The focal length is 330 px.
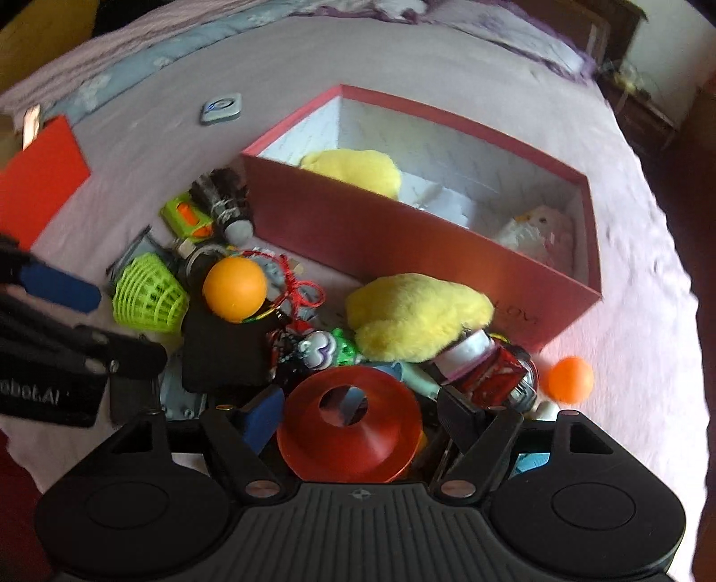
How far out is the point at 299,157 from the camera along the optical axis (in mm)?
304

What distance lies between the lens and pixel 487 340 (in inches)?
7.36

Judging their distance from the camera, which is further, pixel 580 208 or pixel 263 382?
pixel 580 208

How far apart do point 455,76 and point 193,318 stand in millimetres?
731

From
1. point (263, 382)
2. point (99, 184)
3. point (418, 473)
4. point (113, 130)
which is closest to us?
point (418, 473)

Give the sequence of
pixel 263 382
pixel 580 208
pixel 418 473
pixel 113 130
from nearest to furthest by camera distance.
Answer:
1. pixel 418 473
2. pixel 263 382
3. pixel 580 208
4. pixel 113 130

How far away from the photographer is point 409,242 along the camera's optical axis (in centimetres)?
22.3

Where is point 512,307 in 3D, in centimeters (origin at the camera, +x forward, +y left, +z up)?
(22.7, -11.1, 0.4)

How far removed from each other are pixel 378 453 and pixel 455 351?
8.2 cm

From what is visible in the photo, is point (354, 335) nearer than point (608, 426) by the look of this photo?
Yes

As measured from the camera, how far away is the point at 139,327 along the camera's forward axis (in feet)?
0.705

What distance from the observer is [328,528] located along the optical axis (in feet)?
0.152

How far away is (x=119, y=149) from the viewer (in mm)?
381

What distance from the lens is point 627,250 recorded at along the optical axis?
1.156 ft

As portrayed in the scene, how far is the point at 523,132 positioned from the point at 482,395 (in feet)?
1.713

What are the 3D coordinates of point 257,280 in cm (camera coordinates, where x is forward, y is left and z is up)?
(19.8, 6.3, 2.0)

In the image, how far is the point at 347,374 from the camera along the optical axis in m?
0.158

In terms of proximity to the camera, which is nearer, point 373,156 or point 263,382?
point 263,382

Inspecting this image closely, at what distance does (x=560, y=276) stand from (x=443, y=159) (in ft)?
0.678

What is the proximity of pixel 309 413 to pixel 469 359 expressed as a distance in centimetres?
9.5

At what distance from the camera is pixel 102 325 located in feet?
0.784

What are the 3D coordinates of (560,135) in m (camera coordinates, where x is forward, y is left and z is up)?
(0.506, -0.395, 0.352)

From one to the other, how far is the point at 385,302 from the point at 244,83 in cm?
57.9
